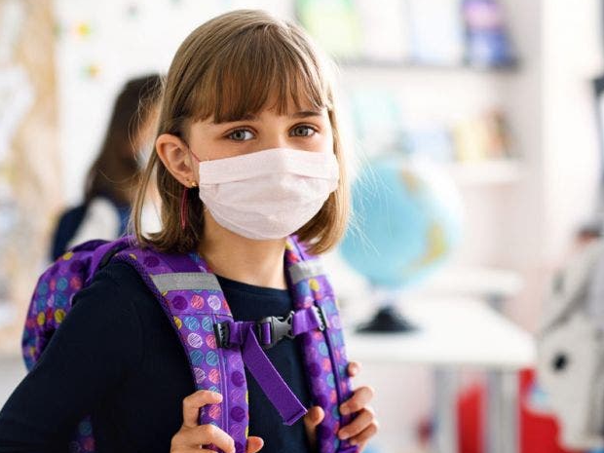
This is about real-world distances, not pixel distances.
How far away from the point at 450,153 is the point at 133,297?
9.88ft

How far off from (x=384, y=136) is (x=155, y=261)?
2734mm

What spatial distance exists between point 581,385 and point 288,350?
0.84 m

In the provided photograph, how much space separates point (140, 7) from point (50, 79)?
0.46m

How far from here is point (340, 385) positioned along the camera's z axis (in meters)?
1.03

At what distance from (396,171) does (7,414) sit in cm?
144

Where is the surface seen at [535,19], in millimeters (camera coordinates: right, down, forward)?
(1063, -941, 3771)

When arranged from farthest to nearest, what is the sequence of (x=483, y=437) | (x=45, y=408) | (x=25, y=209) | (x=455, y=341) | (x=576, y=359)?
(x=483, y=437)
(x=25, y=209)
(x=455, y=341)
(x=576, y=359)
(x=45, y=408)

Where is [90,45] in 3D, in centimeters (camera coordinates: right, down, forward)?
(-77, -66, 298)

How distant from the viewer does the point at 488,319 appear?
8.07 feet

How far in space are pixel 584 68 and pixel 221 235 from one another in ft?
10.6

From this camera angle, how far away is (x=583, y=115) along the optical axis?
3848 mm

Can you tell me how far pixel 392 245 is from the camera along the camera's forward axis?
2115mm

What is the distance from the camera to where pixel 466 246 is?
13.2 feet

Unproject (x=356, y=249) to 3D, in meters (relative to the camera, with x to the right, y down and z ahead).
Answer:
(0.14, 0.06, 2.20)

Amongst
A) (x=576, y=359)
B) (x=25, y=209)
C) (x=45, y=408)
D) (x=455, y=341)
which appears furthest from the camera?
(x=25, y=209)

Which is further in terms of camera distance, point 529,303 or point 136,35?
point 529,303

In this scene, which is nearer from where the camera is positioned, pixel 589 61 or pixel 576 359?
pixel 576 359

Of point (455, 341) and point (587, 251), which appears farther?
point (455, 341)

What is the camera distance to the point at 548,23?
373cm

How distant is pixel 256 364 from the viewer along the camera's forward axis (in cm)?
94

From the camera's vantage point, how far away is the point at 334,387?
1016 mm

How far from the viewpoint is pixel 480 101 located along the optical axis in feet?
13.0
